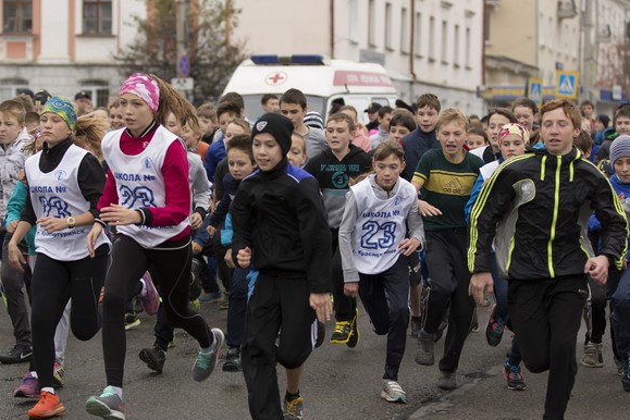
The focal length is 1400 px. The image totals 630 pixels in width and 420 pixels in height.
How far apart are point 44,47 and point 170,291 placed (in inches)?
1548

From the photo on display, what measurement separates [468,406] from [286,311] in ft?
6.42

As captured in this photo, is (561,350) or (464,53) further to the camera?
(464,53)

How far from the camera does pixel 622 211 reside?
7.70 meters

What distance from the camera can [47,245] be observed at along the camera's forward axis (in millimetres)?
8223

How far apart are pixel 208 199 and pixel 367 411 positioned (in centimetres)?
188

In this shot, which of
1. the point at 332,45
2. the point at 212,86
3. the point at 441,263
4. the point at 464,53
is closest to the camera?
the point at 441,263

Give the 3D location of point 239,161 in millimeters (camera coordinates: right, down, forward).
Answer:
(-512, -330, 9529)

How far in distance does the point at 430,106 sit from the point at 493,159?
0.76 meters

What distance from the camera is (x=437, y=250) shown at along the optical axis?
965cm

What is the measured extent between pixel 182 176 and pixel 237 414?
58.3 inches

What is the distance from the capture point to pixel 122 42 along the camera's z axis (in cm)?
4607

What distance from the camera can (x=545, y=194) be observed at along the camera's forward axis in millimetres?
7679

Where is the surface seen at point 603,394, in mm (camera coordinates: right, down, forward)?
(1904, 1220, 9359)

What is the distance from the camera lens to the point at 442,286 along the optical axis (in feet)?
30.8

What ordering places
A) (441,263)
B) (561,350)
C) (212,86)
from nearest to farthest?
1. (561,350)
2. (441,263)
3. (212,86)

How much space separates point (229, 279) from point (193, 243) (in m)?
3.64

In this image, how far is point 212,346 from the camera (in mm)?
8900

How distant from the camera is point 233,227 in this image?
7588 millimetres

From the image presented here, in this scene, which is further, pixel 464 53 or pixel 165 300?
pixel 464 53

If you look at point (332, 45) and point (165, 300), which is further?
point (332, 45)

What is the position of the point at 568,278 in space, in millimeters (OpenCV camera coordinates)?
(1355, 364, 7570)

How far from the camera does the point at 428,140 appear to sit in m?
12.6
